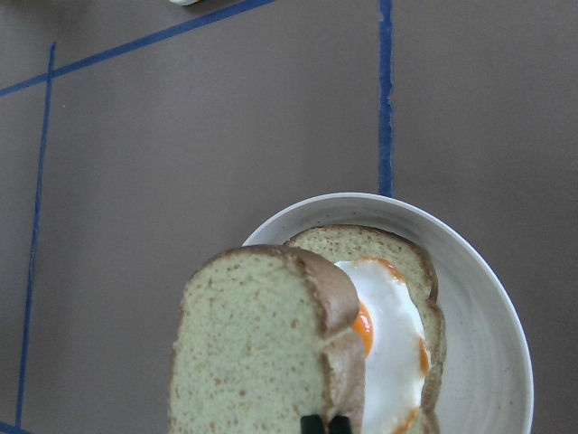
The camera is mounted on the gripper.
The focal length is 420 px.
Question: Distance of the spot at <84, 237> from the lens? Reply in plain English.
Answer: Roughly 435 millimeters from the viewpoint.

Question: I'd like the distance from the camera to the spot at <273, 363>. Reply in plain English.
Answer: I'd say 145 millimeters.

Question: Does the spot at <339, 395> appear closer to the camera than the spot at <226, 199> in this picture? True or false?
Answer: True.

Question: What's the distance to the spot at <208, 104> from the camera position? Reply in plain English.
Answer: Looks like 368 millimeters.

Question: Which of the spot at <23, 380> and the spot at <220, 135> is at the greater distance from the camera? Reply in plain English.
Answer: The spot at <23, 380> is deeper.

